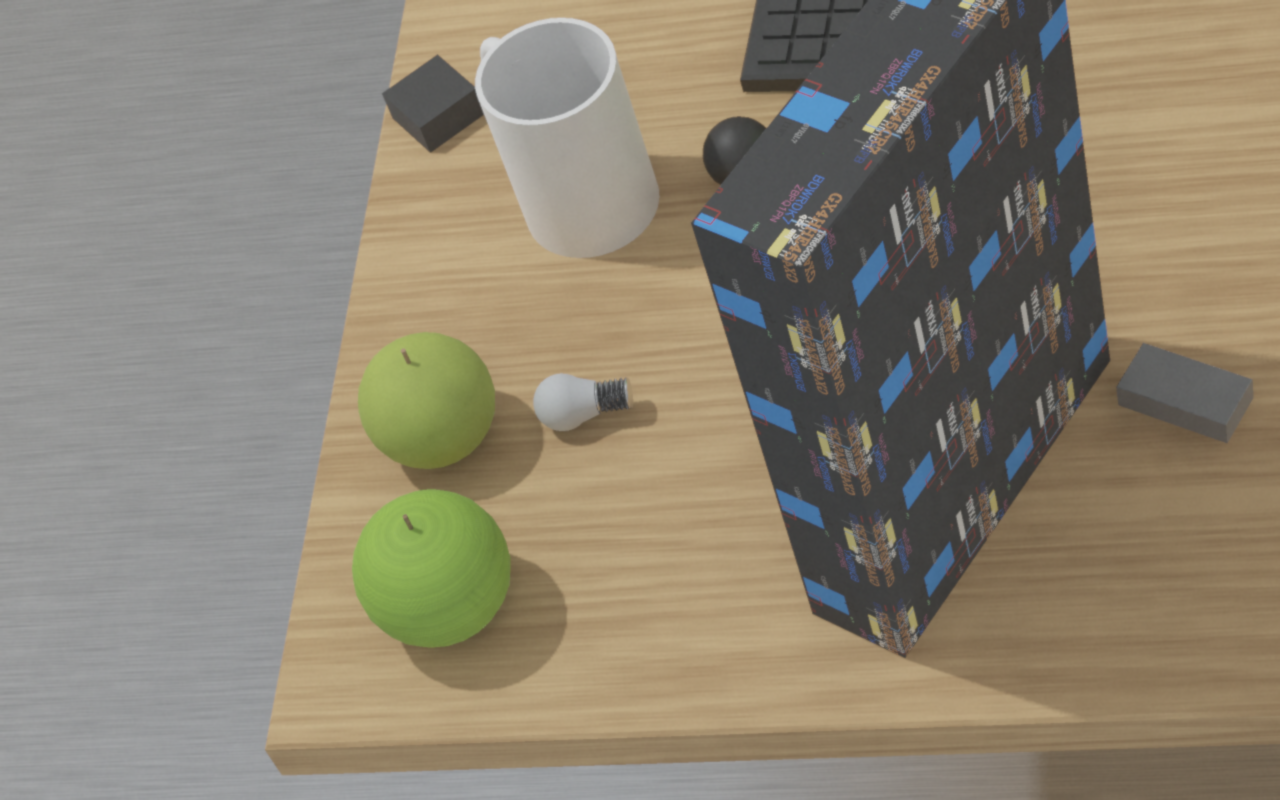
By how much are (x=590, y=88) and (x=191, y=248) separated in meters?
1.210

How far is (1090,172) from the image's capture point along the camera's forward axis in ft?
4.510

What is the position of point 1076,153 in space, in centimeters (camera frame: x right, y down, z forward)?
(19.5, -11.0, 117.1)

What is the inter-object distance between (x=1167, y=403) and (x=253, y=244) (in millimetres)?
1430

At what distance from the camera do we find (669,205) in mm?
1425

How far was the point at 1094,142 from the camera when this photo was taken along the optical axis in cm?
138.6

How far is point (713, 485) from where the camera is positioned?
1.307m

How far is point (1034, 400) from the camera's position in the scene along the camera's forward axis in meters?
1.237

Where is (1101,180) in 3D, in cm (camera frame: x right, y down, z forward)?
(24.1, -11.5, 137.0)

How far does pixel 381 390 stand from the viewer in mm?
1311

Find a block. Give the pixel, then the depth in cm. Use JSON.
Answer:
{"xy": [433, 103], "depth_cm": 148.1}

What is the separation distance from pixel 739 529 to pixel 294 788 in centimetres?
96.3

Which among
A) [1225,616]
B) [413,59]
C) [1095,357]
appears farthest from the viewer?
[413,59]

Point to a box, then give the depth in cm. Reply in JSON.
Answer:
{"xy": [911, 295], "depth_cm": 108.5}

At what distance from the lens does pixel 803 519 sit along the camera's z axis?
3.846 feet

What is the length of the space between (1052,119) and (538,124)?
11.93 inches

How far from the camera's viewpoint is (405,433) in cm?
130.8

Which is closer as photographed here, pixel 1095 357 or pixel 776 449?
pixel 776 449

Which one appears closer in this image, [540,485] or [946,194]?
[946,194]
